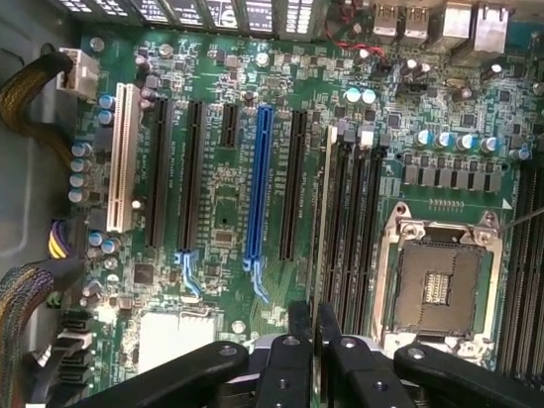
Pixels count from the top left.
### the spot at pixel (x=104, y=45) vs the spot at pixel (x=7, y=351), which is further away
the spot at pixel (x=104, y=45)

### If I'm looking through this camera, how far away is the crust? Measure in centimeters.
not in view

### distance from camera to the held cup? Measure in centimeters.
held cup not visible

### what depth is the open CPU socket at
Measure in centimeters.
24.0 centimeters

